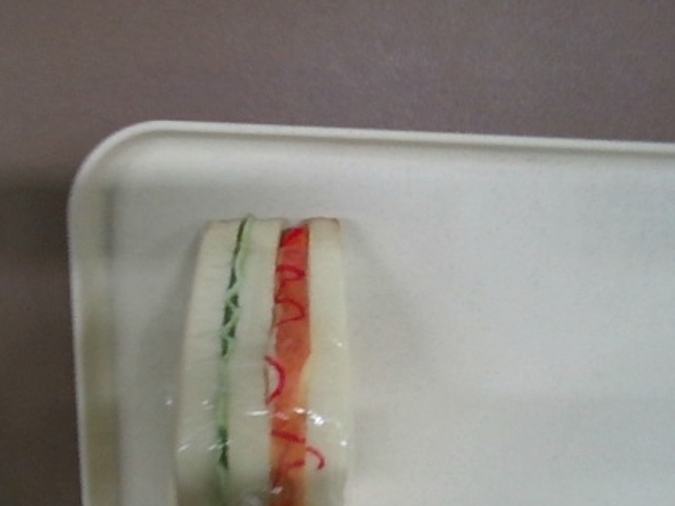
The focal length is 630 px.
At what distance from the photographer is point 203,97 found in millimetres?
224

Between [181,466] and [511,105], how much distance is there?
0.556 ft

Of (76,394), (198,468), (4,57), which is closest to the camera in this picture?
(198,468)

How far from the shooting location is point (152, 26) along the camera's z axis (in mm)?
219

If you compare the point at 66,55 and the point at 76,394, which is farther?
the point at 76,394

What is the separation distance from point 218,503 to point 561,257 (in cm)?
16.0

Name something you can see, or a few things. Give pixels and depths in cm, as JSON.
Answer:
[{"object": "sandwich", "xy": [256, 442], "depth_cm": 15.7}]

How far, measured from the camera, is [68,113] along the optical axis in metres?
0.220

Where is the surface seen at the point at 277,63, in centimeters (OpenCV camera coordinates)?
(-2.2, -6.7, 22.5)

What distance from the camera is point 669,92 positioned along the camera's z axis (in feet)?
0.791

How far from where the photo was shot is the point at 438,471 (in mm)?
256

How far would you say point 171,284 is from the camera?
0.757ft

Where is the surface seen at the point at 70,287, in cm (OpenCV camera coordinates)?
(-10.2, 1.3, 23.0)

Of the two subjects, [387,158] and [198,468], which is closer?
[198,468]

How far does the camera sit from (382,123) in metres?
0.232

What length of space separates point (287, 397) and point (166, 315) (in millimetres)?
88

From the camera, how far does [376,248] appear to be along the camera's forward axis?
0.239m

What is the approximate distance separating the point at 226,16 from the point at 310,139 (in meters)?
0.051
